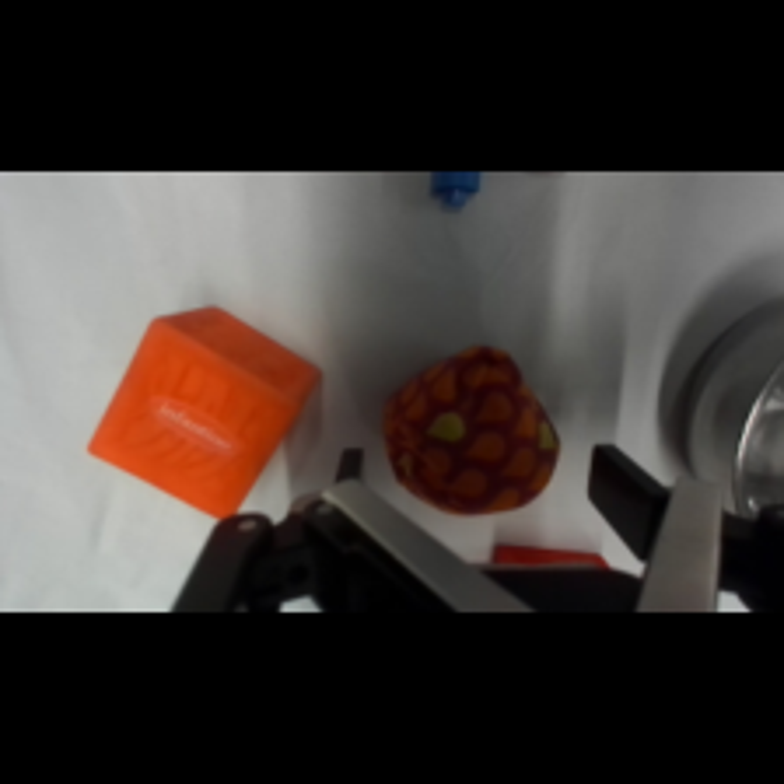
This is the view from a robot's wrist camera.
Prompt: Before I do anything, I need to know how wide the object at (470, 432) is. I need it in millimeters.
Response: 62 mm

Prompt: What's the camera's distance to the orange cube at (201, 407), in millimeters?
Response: 143 mm

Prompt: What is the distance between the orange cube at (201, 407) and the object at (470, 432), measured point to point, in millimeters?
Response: 93 mm

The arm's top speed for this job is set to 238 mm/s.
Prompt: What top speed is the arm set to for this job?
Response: 238 mm/s

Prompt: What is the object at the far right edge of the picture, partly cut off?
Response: A round, shiny metal object

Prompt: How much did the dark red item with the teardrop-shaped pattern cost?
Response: I can't tell its price from the photo.

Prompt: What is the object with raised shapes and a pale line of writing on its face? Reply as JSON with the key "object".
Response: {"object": "orange toy block"}

